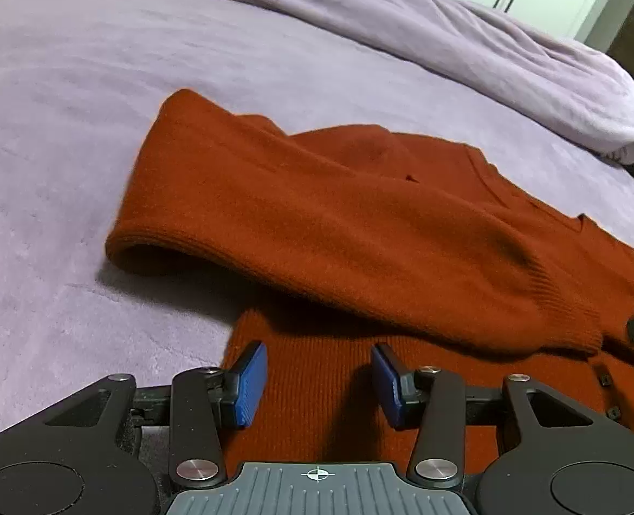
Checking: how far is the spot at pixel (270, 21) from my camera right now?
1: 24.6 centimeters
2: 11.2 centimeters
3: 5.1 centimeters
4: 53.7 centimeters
4
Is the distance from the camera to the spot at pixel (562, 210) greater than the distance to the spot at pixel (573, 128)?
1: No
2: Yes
1
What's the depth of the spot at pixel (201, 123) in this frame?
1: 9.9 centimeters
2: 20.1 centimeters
2
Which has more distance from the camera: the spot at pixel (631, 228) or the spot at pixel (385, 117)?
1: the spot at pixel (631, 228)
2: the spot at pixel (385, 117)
1
